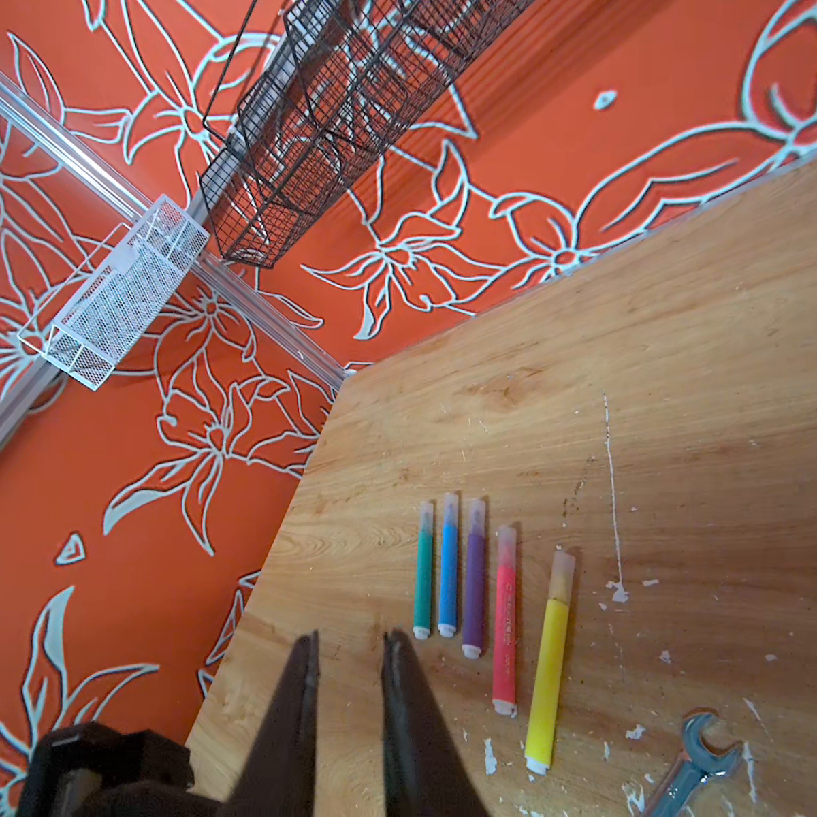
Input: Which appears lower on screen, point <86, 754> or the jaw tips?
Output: point <86, 754>
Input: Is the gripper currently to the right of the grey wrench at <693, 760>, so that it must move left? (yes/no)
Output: no
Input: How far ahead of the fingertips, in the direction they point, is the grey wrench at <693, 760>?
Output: 2.8 in
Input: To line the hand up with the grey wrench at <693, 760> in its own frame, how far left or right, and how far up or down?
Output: 7.1 in to the right, 7.1 in down
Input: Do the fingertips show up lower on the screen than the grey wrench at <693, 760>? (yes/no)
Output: no
